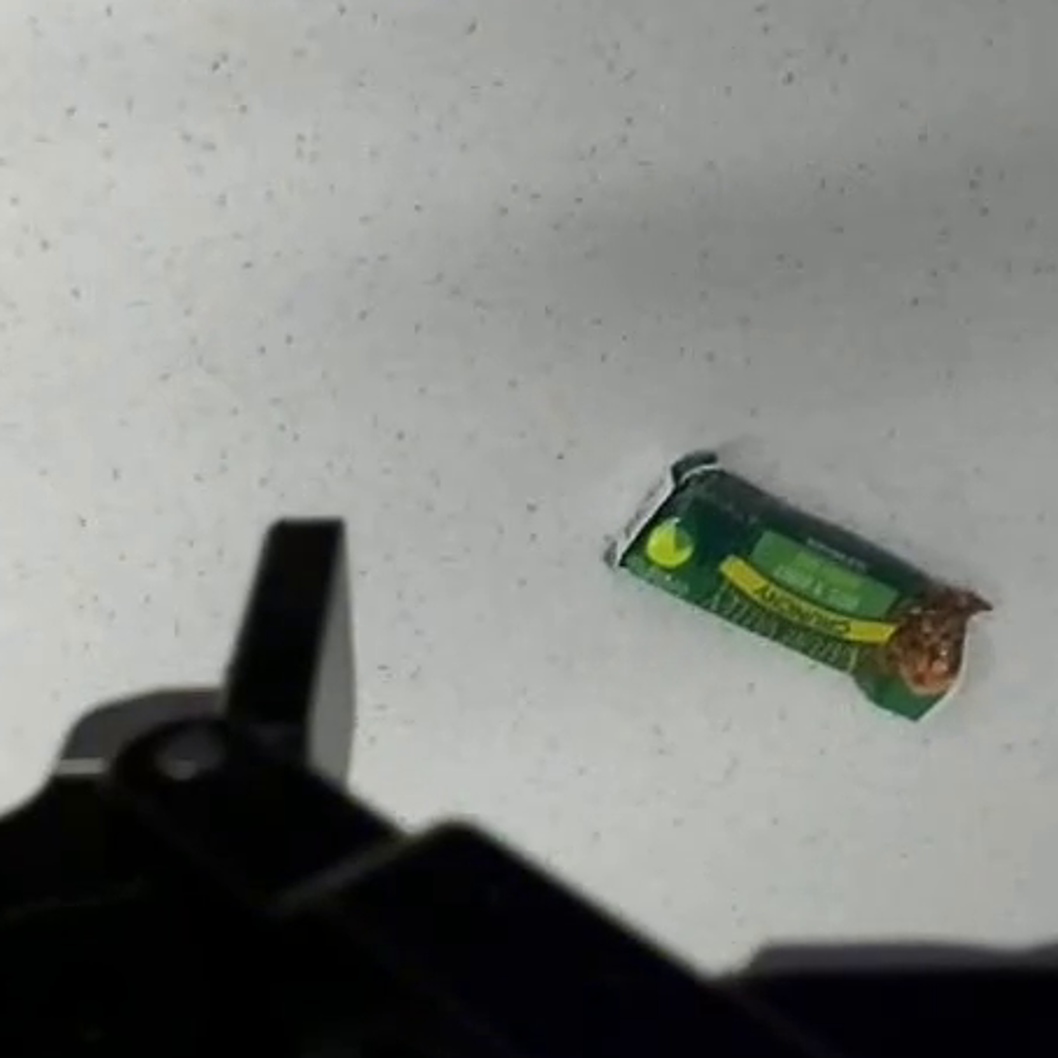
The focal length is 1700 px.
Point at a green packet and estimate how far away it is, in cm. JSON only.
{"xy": [723, 546], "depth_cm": 53.0}
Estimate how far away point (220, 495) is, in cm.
53.4
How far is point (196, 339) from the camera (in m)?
0.511
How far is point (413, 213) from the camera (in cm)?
50.0
